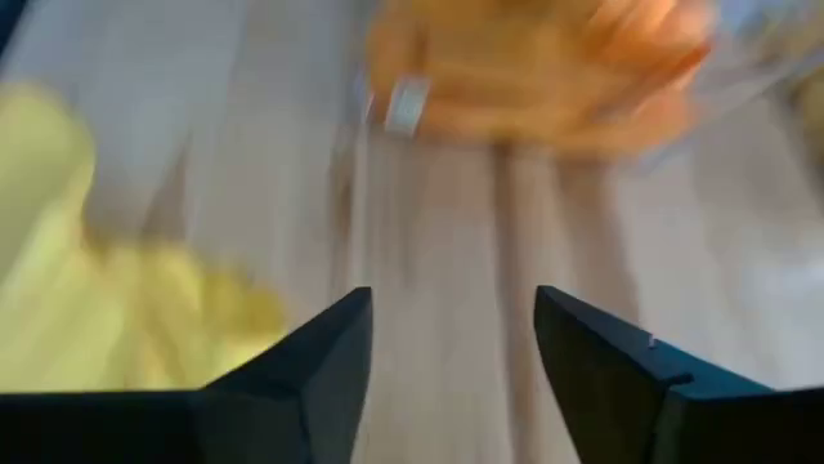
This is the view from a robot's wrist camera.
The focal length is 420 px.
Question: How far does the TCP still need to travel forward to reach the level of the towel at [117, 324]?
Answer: Roughly 0.072 meters.

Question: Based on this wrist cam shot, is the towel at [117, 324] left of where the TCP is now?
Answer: Yes.

